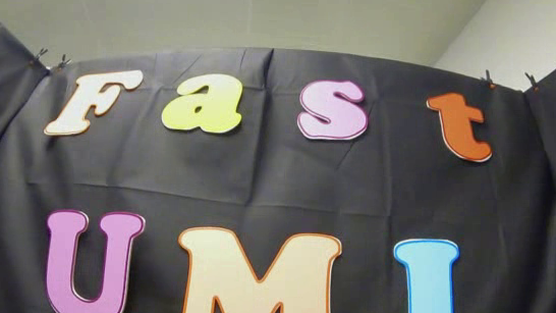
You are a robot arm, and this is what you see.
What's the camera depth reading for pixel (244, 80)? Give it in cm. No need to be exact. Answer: 96 cm
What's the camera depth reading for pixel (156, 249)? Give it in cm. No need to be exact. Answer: 62 cm
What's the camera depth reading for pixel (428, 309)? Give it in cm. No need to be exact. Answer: 57 cm
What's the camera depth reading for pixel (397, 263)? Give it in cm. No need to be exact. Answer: 64 cm
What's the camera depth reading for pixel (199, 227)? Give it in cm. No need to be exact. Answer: 66 cm
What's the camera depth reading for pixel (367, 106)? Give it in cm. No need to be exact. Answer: 91 cm
